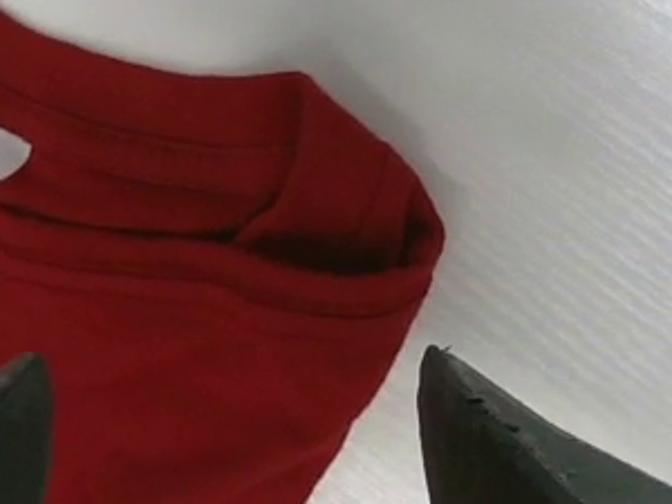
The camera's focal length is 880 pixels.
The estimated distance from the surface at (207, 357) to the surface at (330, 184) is 5.4 cm.
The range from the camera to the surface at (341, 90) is 19.2 cm.
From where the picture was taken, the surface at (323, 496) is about 22.2 cm away.
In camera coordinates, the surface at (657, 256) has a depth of 18.7 cm.
